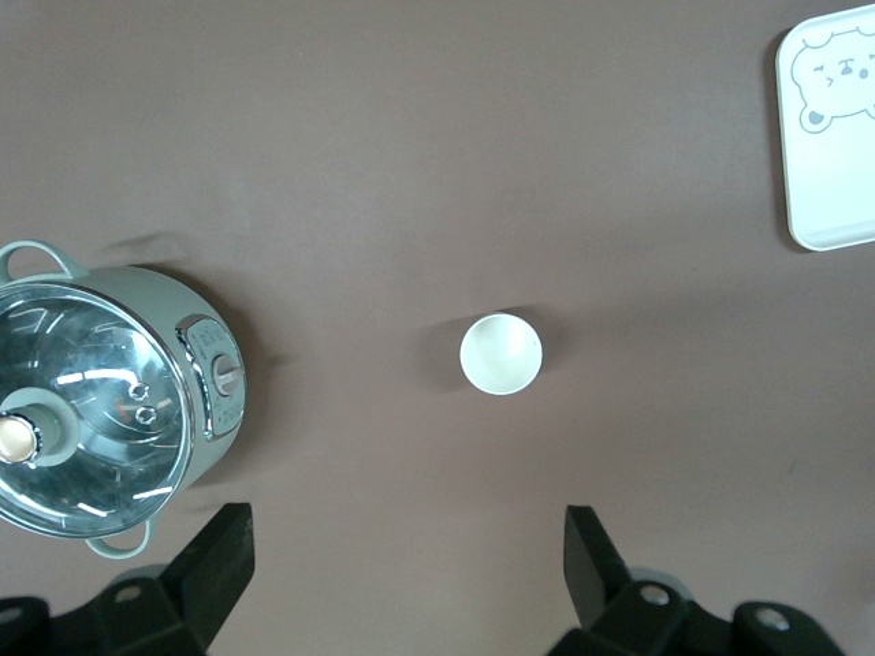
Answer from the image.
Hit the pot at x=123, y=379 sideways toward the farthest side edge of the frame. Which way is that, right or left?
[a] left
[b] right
b
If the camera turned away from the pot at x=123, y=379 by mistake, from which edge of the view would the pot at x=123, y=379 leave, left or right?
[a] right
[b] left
b
